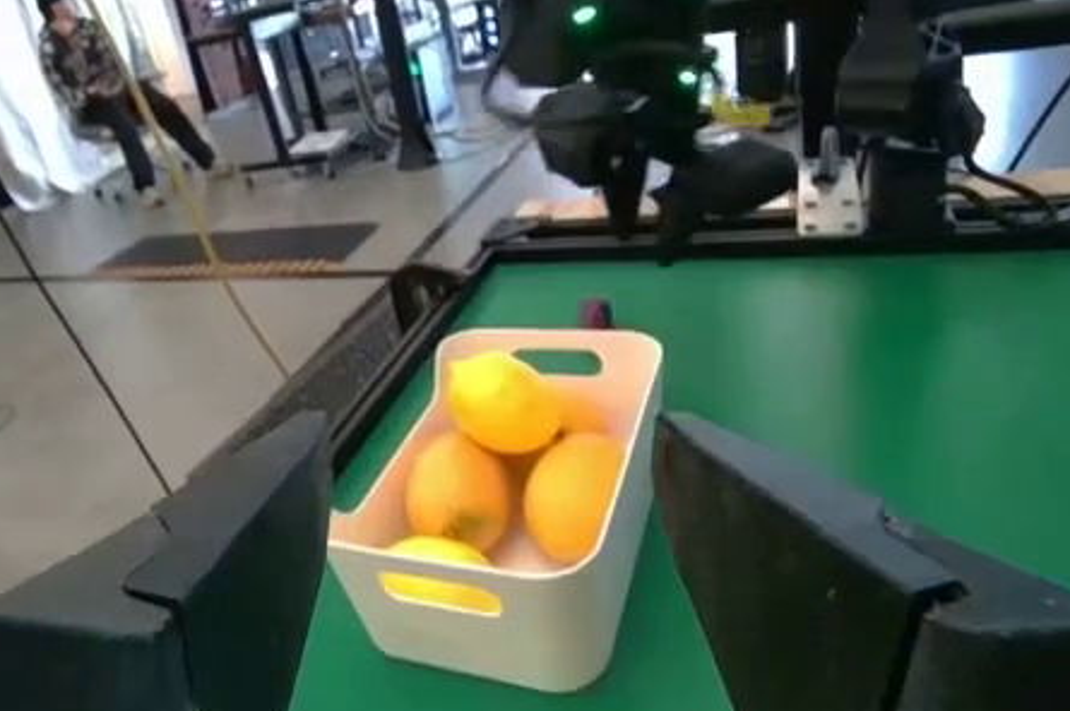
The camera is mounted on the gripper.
**Give your best guess for how wide the yellow lemon at (506, 407) is. Give it in inches. Leave out the unit.**
2.3

**Depth to the yellow lemon at (506, 407), please. Give it in inches. Leave out the unit.**
16.2

